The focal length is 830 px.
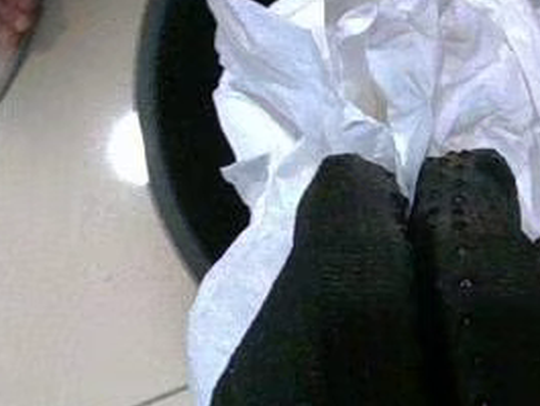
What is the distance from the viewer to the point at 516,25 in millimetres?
114

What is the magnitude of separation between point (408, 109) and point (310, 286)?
42 millimetres

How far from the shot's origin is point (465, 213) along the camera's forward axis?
0.076 meters

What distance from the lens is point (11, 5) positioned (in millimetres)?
611

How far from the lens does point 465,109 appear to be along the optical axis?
0.103 meters

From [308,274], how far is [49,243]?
0.587 metres

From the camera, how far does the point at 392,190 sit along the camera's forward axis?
3.48 inches

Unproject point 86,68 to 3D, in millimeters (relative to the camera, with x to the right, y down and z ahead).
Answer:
(-135, -100, 617)

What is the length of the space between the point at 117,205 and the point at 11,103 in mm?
120

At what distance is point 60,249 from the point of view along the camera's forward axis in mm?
628

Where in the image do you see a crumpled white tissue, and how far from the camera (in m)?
[394,60], 0.103 m

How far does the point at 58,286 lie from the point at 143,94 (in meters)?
0.340

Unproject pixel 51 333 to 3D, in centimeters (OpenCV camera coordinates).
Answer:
(-15.8, 9.4, 63.3)

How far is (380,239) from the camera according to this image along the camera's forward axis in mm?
73

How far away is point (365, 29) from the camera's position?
0.339 feet
